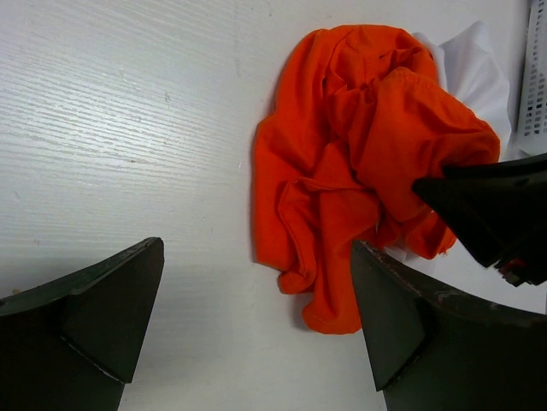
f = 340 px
Q: Estimate the distance between the camera and the point at (376, 187). Report lengths in m.
A: 0.282
Q: Ranking the point at (285, 329) and the point at (29, 147) by distance from the camera, which comes out farther?
A: point at (285, 329)
Q: Is the separation between the point at (361, 348) and the camera under 0.45 m?
A: yes
Q: i need the depth for the point at (469, 208)
Report lengths in m.
A: 0.236
Q: Next, the distance between the point at (285, 329) and the point at (160, 77). Report lengths in m.
A: 0.229
Q: Give an estimate of the distance between the point at (469, 208) and the point at (29, 147). Report lengths in m.
A: 0.287
